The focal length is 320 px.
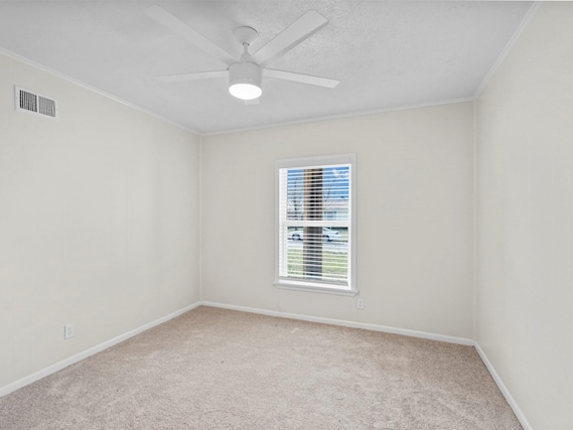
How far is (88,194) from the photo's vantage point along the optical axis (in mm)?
2875

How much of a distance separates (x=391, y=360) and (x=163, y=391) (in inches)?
75.8

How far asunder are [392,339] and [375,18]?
9.50 ft

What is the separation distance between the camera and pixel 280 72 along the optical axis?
6.51ft

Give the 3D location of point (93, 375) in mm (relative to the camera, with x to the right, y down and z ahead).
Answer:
(-1576, 1303, 2537)

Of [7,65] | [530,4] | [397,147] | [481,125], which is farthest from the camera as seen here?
[397,147]

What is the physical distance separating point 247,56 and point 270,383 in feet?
7.71

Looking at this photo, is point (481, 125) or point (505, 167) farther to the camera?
point (481, 125)

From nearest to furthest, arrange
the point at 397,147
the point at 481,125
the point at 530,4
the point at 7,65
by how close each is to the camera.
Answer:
the point at 530,4 < the point at 7,65 < the point at 481,125 < the point at 397,147

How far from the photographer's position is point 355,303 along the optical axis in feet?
12.0

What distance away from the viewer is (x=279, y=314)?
4.03 meters

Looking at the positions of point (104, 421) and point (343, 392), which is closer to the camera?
point (104, 421)

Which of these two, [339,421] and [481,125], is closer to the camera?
[339,421]

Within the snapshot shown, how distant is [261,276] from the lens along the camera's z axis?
13.5 feet

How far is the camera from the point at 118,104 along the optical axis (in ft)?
10.4

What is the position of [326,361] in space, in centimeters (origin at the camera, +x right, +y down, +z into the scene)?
(36, 131, 285)

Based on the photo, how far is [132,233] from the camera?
3.37 m

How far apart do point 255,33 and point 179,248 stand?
9.46 ft

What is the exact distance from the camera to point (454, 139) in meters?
3.26

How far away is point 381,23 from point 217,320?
3.42m

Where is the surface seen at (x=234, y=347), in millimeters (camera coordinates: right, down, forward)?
(-517, 1305, 3100)

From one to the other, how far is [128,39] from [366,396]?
2975 mm

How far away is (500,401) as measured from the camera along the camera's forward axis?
225cm
